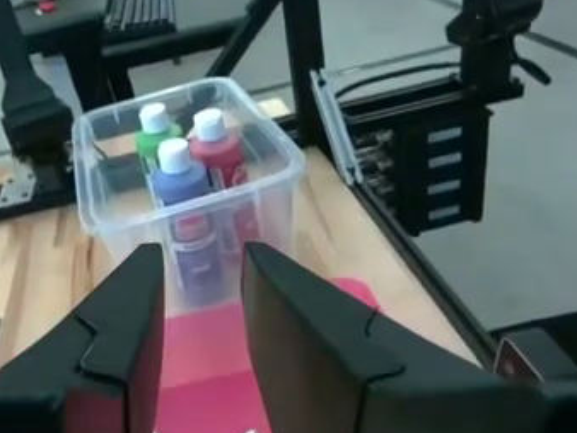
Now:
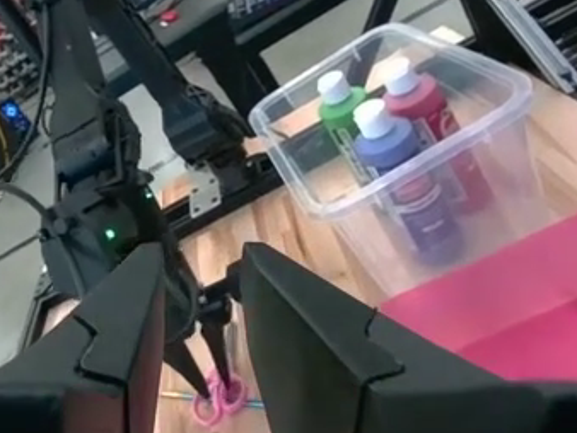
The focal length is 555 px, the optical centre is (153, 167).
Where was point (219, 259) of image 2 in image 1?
[10, 254]
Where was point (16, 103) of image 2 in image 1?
out of view
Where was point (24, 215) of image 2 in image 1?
out of view
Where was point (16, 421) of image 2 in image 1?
on the gripper
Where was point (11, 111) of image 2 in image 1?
out of view
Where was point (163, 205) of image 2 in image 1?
out of view
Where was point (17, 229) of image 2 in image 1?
out of view
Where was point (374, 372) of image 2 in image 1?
on the gripper
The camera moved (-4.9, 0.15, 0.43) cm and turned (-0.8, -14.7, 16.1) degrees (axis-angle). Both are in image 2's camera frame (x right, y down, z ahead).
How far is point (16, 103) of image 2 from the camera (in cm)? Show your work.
In image 1: out of view, so can't triangulate
Estimated depth ≈ 518.0 cm
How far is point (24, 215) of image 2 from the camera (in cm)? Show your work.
In image 1: out of view, so can't triangulate
Estimated depth ≈ 386.1 cm
